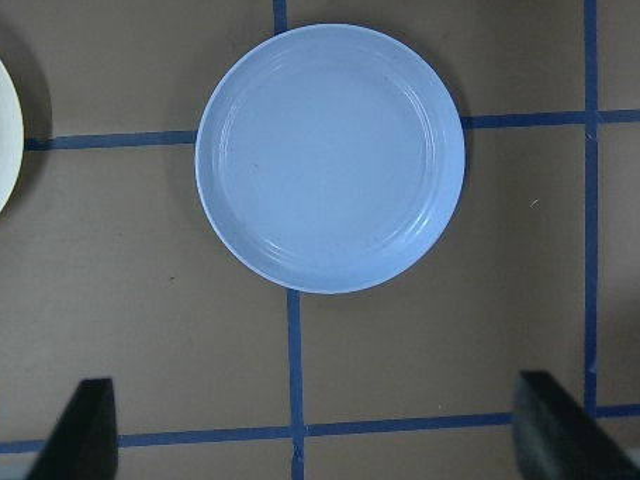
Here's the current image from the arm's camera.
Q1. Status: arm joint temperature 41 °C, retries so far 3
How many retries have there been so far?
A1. 3 retries

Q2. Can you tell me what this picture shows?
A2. A light blue plate sits on a brownish surface marked with a grid of dark blue lines, with part of a pale round object at the left edge and dark gripper fingers at the bottom.

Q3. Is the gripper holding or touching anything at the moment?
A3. No, nothing

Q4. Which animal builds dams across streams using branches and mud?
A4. Beavers build dams across streams with branches and mud.

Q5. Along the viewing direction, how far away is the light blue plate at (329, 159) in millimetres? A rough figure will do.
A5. 502

